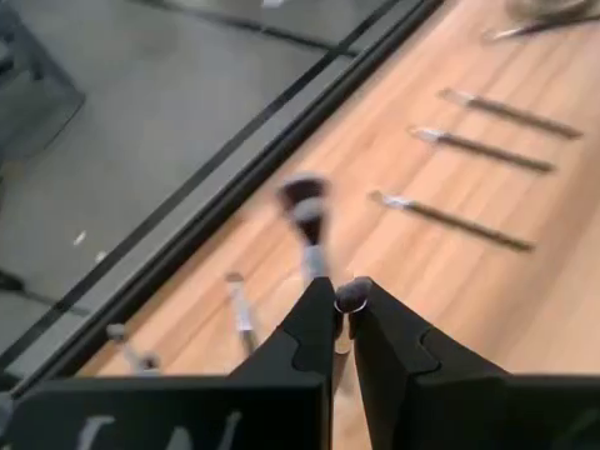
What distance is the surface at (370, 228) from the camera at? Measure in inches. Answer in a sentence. The camera is separated from the surface at (370, 228) by 14.3 in.
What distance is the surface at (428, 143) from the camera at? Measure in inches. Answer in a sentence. The camera is separated from the surface at (428, 143) by 15.9 in.
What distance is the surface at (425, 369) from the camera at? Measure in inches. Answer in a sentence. The camera is separated from the surface at (425, 369) by 2.4 in.
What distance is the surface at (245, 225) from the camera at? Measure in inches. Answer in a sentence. The camera is separated from the surface at (245, 225) by 15.8 in.
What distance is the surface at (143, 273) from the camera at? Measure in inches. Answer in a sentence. The camera is separated from the surface at (143, 273) by 14.9 in.
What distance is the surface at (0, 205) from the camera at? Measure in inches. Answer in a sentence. The camera is separated from the surface at (0, 205) by 80.6 in.
